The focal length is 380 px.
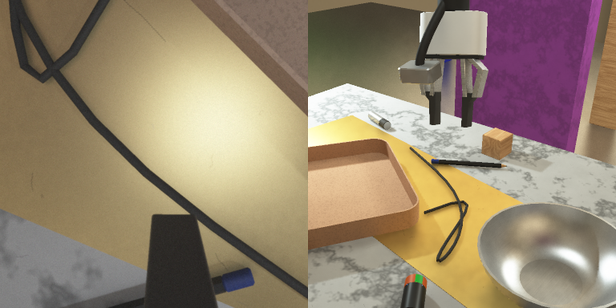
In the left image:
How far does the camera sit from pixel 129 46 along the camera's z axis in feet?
0.582

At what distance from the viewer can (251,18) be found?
6.46 inches

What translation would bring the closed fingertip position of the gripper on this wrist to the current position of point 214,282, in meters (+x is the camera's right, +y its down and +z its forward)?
(0.051, 0.036, 0.088)

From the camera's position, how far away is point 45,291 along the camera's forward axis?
0.192 metres

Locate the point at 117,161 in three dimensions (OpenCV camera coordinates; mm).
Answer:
(-18, 4, 181)

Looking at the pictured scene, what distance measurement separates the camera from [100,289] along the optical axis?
18.7 centimetres

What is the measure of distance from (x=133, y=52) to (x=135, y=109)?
2.7 centimetres

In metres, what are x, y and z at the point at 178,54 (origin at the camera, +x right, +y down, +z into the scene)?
(0.011, -0.046, 0.174)

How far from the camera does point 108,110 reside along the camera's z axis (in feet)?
0.593

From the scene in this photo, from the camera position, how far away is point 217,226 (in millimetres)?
170

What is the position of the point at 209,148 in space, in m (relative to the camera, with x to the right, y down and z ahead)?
(0.026, -0.002, 0.173)

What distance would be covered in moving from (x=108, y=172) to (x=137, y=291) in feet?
0.195

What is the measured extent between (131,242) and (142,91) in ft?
0.237

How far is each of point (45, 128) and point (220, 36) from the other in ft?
0.309

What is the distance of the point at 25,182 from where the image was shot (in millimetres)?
190

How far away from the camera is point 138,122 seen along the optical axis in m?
0.179

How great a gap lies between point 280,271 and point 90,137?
10.7 cm

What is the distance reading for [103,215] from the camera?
18.4cm

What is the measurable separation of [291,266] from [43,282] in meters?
0.120
